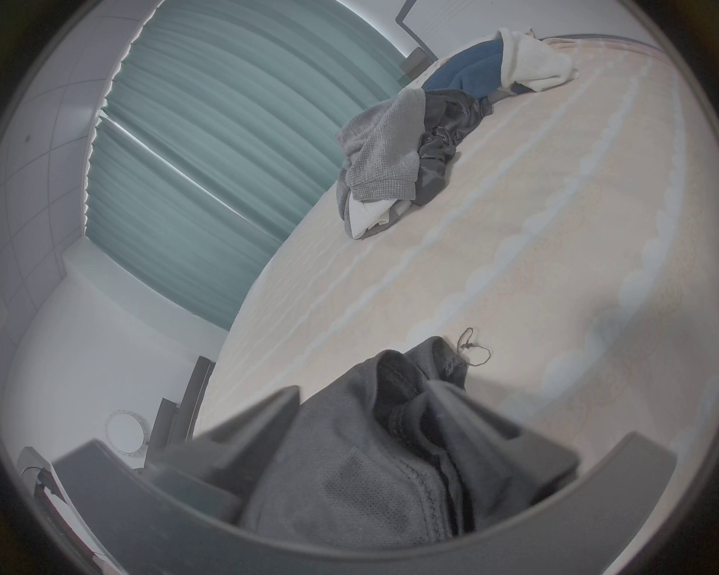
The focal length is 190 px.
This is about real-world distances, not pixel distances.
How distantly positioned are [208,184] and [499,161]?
1841mm

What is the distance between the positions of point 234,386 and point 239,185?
1467 mm

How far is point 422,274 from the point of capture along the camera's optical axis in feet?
0.537

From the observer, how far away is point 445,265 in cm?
14.9

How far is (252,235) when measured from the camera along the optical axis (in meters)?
1.543

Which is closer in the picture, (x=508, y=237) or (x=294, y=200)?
(x=508, y=237)

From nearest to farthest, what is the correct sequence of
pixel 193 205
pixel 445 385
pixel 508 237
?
1. pixel 445 385
2. pixel 508 237
3. pixel 193 205

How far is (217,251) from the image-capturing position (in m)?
1.581

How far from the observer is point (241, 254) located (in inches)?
64.92

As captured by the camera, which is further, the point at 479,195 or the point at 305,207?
the point at 305,207

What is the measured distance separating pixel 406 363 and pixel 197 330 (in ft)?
9.328

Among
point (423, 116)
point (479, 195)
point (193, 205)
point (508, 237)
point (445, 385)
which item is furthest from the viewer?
point (193, 205)

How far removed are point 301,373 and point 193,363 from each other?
2.729m

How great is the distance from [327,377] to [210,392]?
0.891 metres

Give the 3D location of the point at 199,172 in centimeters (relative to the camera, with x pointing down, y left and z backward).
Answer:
(-91.1, 125.9, -111.3)

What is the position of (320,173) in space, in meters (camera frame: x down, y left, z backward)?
(-0.848, 0.288, -1.304)

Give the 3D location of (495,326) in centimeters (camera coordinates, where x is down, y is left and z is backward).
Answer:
(2.2, -7.9, -9.7)

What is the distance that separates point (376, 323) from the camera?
0.175m

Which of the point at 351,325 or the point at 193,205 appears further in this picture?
the point at 193,205

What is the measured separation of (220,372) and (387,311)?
0.908m

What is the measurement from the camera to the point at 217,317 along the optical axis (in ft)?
6.965

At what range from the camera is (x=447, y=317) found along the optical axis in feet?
0.410

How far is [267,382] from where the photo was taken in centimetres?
28.9
